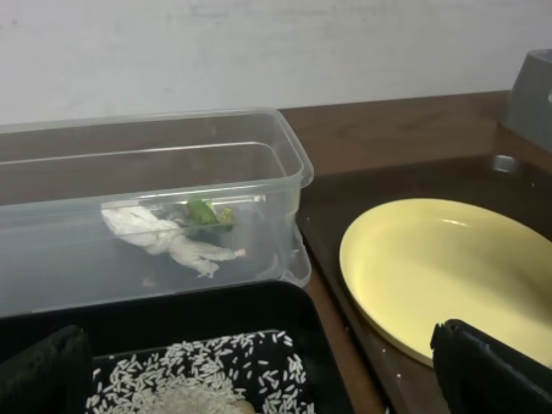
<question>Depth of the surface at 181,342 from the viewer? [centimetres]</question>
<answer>~27.1 centimetres</answer>
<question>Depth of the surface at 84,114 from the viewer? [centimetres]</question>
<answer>~54.7 centimetres</answer>
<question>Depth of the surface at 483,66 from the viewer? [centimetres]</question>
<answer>~67.1 centimetres</answer>
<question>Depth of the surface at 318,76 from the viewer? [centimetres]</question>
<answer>~60.6 centimetres</answer>
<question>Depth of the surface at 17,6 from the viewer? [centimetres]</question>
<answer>~46.1 centimetres</answer>
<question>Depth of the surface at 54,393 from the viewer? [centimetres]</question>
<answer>~8.1 centimetres</answer>
